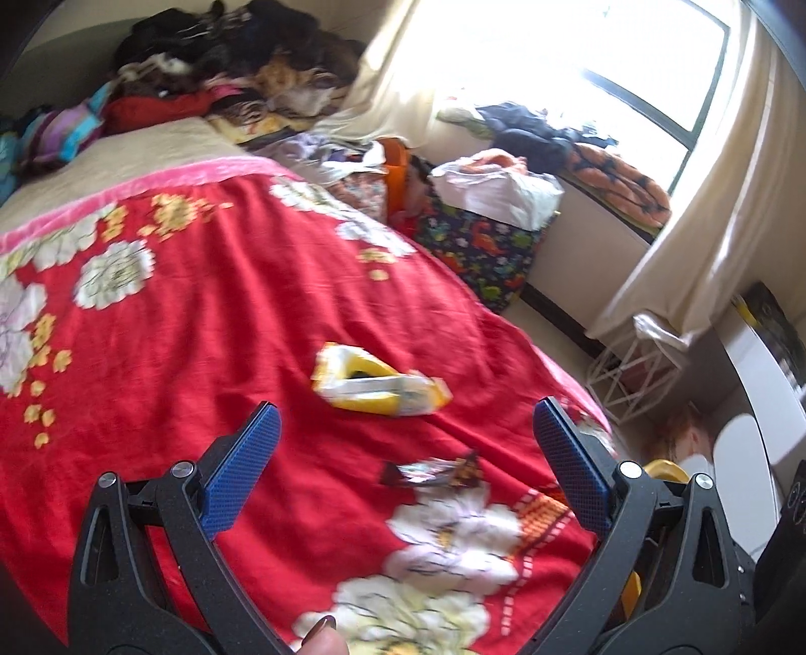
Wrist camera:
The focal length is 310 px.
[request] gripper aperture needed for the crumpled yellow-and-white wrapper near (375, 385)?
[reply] 3.9 centimeters
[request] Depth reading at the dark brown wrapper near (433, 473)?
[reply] 19.5 centimeters
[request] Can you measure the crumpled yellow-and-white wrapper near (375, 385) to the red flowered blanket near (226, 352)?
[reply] 11.6 centimeters
